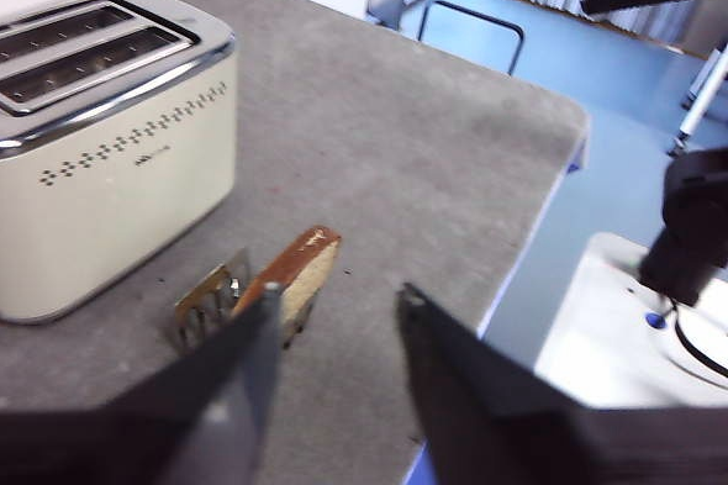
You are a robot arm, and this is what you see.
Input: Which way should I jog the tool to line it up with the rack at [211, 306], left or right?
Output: left
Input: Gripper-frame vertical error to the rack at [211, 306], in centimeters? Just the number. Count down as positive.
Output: 18.3
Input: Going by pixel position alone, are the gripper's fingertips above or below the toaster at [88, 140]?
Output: below
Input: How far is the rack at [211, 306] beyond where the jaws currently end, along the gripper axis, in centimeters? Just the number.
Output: 29.7
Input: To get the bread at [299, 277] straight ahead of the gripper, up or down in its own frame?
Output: down
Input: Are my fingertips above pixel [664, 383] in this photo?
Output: yes
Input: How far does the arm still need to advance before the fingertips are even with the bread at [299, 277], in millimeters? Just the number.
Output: 191
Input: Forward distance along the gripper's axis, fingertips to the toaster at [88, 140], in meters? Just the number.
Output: 0.249
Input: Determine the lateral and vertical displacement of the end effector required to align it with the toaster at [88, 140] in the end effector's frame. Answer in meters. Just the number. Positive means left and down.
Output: 0.166, 0.027
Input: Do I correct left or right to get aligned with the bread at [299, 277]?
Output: left
